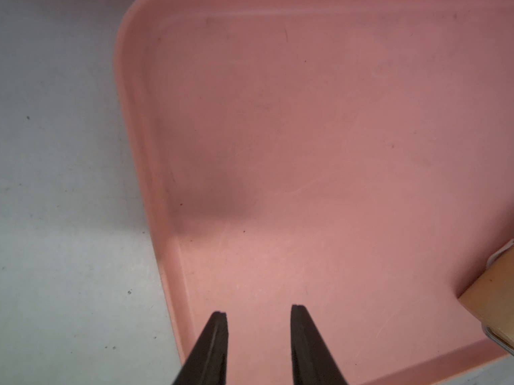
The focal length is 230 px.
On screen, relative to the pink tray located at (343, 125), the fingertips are lower.
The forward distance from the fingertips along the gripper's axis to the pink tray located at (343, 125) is 7.1 cm.
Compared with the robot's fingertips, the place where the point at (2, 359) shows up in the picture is lower.
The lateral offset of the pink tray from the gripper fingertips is 5.9 cm to the right.
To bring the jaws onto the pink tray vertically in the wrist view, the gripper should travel 6.0 cm up.
